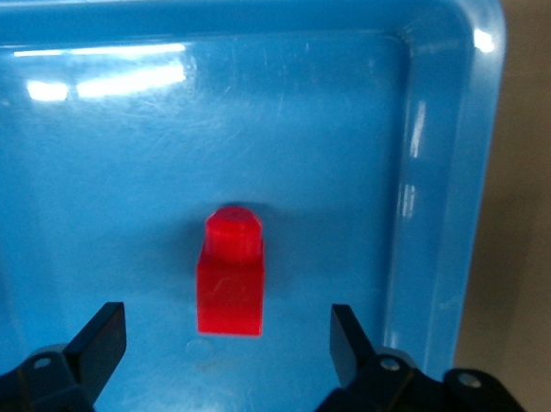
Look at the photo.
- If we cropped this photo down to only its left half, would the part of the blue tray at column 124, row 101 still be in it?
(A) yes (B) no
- (A)
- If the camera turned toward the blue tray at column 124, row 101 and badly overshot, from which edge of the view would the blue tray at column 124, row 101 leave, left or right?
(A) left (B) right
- (B)
